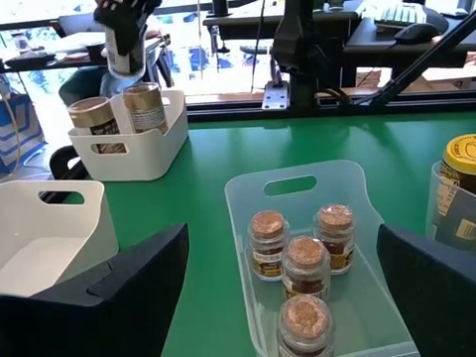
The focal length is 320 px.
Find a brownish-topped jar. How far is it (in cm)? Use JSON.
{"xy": [333, 231], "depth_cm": 28.6}
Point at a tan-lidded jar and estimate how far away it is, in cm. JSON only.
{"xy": [269, 224], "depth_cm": 28.8}
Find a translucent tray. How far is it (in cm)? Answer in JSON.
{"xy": [371, 335], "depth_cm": 26.3}
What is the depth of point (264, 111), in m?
0.646
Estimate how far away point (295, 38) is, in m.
0.566
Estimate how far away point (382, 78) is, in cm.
89.8
